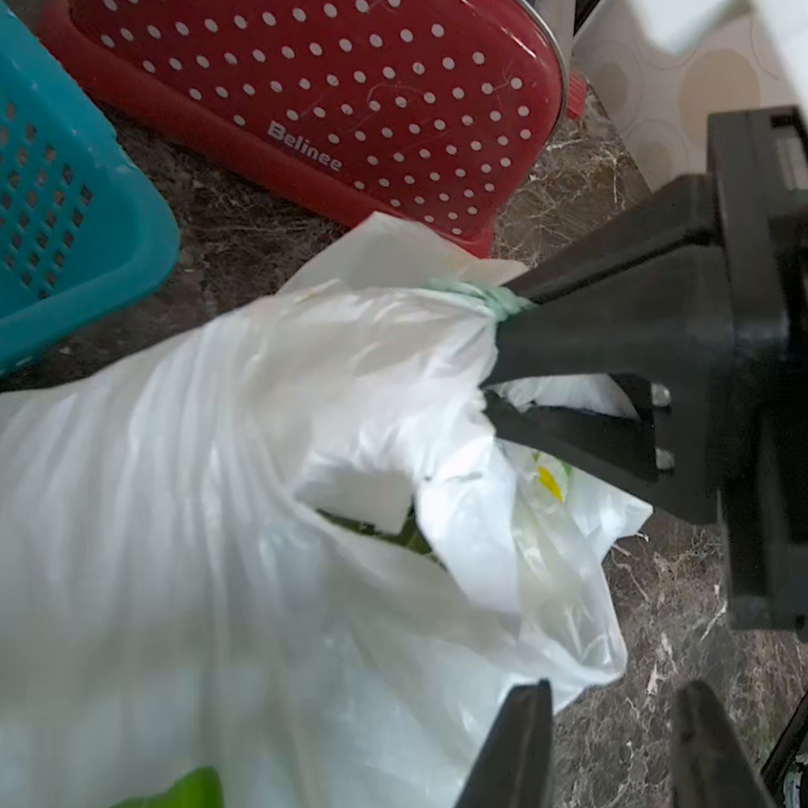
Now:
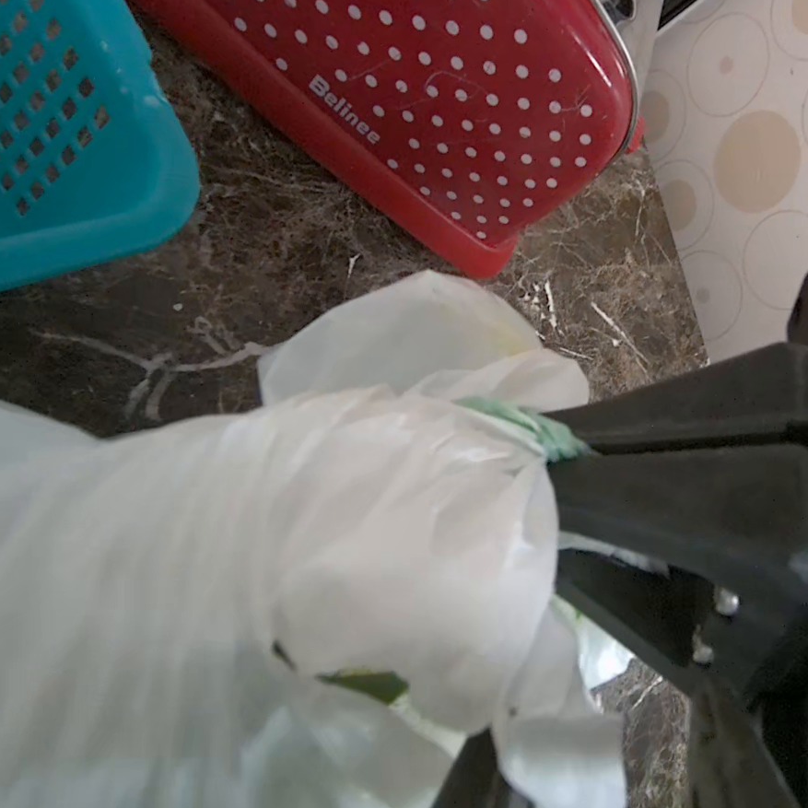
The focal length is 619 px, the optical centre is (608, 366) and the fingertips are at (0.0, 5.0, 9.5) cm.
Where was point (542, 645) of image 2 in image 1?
[462, 429]
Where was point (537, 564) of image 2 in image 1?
[457, 375]
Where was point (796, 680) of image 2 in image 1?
[747, 460]
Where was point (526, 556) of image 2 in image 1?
[446, 370]
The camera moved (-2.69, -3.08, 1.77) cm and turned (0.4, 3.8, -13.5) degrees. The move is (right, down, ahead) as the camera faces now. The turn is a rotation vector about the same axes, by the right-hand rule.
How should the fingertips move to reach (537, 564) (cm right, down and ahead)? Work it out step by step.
Match in image 1: (457, 375)
Lens distortion: small
Without the rotation = (457, 375) rotated by (-0.4, -3.8, 13.5) degrees = (415, 338)
Disparity in y = 338 - 564 = -226 px
Pixels from centre = 338 - 366 = -28 px
Depth = (focal length × move down - pixels from centre × move ahead) / disparity = (619 × (-3.08) - (-28) × 1.77) / (-226) = (-1906.52 - (-49.56)) / (-226) = -1856.96 / (-226) = 8.2 cm
Right of the camera = (x - centre x) × depth / focal length = (537 - 608) × 8.2 / 619 = -0.9 cm
Down from the camera = (y - centre y) × depth / focal length = (564 - 366) × 8.2 / 619 = 2.6 cm
Offset = (right, down, depth) - fingertips = (-0.9, 2.6, 8.2) - (0.0, 5.0, 9.5) = (-0.9, -2.4, -1.3) cm
If I closed now, would that point be between the fingertips? no
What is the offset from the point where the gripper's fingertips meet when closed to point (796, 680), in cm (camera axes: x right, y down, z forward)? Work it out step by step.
Match in image 1: (747, 460)
Lens distortion: small
Without the rotation = (747, 460) rotated by (-0.4, -3.8, 13.5) degrees = (679, 488)
Disparity in y = 488 - 680 = -192 px
Pixels from centre = 488 - 366 = 122 px
Depth = (focal length × move down - pixels from centre × move ahead) / disparity = (619 × (-3.08) - 122 × 1.77) / (-192) = (-1906.52 - 215.94) / (-192) = -2122.46 / (-192) = 11.1 cm
Right of the camera ≈ 3.4 cm
Down from the camera ≈ 5.3 cm
Offset = (right, down, depth) - fingertips = (3.4, 5.3, 11.1) - (0.0, 5.0, 9.5) = (3.4, 0.3, 1.6) cm
If I closed now, would that point be between the fingertips? maybe
